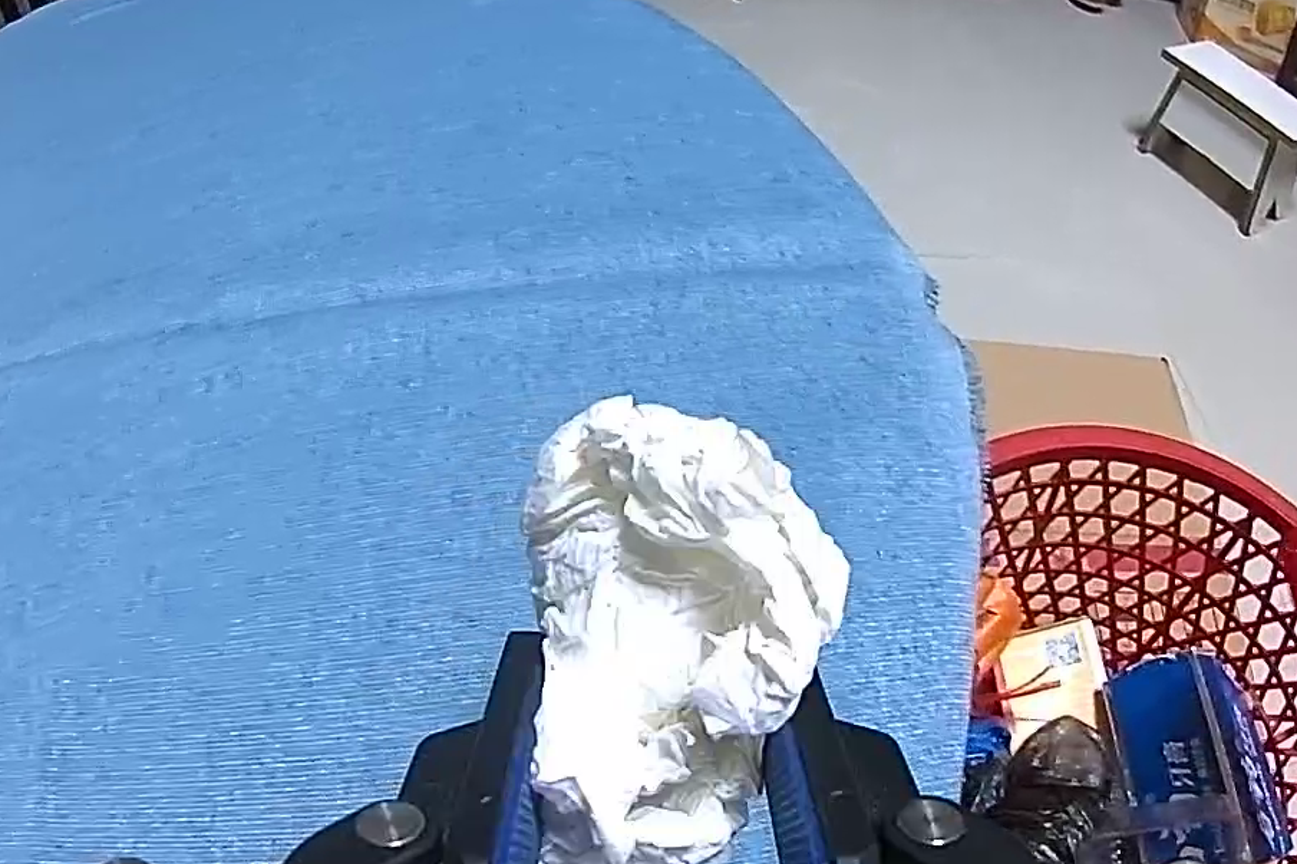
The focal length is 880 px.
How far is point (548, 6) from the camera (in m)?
0.42
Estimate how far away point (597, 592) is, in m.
0.11
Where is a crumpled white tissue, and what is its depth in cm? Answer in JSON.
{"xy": [677, 623], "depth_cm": 10.7}
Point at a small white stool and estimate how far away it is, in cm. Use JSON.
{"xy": [1237, 129], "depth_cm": 120.7}
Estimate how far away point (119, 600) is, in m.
0.21
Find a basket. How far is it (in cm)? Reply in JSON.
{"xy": [1221, 569], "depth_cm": 29.5}
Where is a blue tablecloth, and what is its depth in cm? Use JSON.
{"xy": [145, 382], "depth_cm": 25.6}
